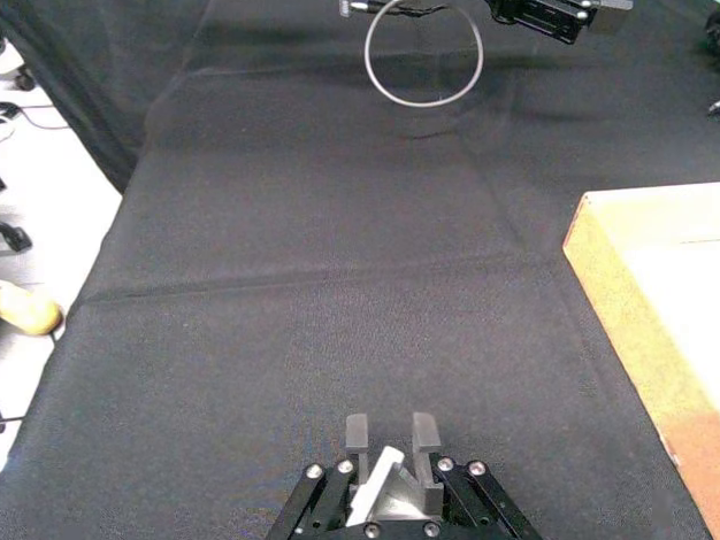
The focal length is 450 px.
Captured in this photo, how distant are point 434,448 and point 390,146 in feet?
0.802

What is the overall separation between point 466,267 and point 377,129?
0.497 feet

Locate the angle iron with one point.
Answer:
(381, 484)

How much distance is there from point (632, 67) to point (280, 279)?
1.270ft

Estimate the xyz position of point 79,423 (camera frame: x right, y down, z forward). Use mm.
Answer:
(-125, 68, 199)

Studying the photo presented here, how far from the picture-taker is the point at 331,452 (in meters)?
0.189

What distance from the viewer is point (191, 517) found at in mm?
173

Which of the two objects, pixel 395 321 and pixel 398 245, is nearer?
pixel 395 321

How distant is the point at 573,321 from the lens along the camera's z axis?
0.230 meters

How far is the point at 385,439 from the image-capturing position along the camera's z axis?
0.192 metres

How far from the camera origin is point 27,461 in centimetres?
18.8

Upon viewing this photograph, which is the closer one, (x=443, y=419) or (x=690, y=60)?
(x=443, y=419)

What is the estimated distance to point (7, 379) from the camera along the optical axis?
100.5 cm

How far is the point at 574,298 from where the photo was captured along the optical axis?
0.787 ft

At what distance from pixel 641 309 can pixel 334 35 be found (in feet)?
1.354

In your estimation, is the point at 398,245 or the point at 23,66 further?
the point at 23,66

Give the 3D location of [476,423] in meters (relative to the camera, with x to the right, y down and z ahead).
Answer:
(0.051, 0.067, 0.196)

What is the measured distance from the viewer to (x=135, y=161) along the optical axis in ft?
3.429
